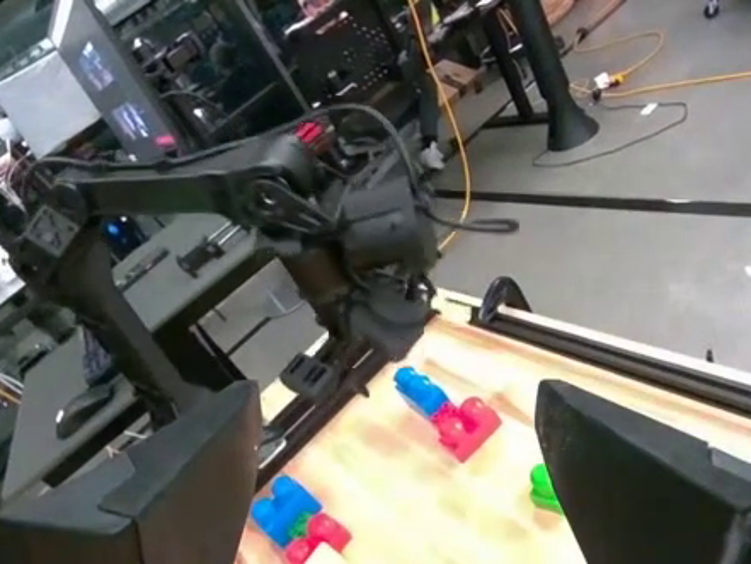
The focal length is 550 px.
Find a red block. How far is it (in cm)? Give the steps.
Location: (465, 423)
Edges: (443, 445), (485, 402)
Size in the image = √((485 - 443)² + (445 - 402)²) = 60 px
Actual size ≈ 6.3 cm
Distance from the camera = focal length × actual size / size in the image = 550 × 6.3 / 60 = 57.8 cm
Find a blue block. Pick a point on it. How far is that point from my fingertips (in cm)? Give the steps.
Where the fingertips would meet: pixel (406, 402), depth ≈ 10.9 cm
Blue block: pixel (276, 510), depth ≈ 60.9 cm
Forward = object depth - fingertip depth = 60.9 - 10.9 = 50.0 cm
Right of the fingertips ≈ -9.5 cm
Down from the fingertips ≈ 20.5 cm
Straight-line distance = √(forward² + right² + down²) = √(50.0² + (-9.5)² + 20.5²) = 54.9 cm
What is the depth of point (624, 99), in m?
3.04
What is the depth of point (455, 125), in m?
3.88
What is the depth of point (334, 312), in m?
0.50
